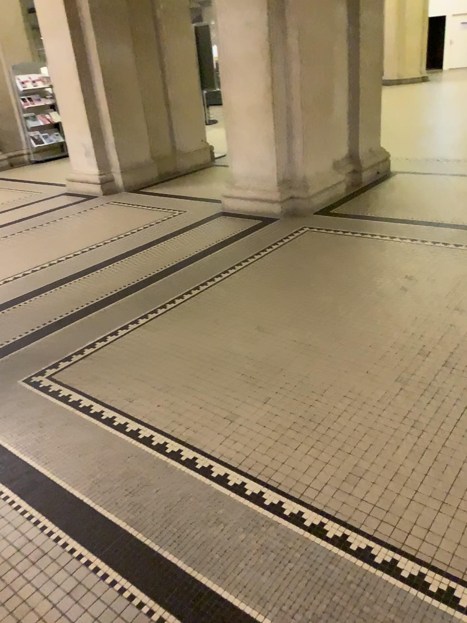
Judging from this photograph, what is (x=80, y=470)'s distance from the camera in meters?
1.96

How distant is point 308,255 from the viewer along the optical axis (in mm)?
3807

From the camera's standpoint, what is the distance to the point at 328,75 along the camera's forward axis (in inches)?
187

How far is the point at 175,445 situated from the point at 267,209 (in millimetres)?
3140

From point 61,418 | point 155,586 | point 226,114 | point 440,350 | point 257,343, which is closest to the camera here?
point 155,586

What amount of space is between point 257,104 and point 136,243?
1.64 meters

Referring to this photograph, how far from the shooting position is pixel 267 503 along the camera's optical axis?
1.73m

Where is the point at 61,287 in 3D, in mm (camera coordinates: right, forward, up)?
(-1229, 3695, 126)

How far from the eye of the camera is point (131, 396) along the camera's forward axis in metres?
2.38

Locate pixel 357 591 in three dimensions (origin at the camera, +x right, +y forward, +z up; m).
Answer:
(0.35, 1.43, -0.79)

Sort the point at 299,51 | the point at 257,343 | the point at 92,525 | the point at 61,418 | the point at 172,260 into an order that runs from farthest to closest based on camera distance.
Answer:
the point at 299,51 → the point at 172,260 → the point at 257,343 → the point at 61,418 → the point at 92,525

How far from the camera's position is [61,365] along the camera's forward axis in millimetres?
2691

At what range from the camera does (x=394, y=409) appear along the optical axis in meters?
2.12

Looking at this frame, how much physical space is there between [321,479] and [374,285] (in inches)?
67.0

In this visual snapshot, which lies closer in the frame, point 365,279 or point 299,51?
point 365,279

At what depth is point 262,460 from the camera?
6.32 feet

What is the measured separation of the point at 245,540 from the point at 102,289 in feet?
7.71

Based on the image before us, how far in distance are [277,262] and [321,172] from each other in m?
1.65

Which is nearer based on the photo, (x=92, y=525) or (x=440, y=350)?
(x=92, y=525)

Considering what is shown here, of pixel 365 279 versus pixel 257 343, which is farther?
pixel 365 279

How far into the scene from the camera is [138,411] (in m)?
2.27

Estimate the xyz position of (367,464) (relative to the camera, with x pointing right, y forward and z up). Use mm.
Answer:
(484, 1852, -575)

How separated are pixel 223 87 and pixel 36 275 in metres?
2.39
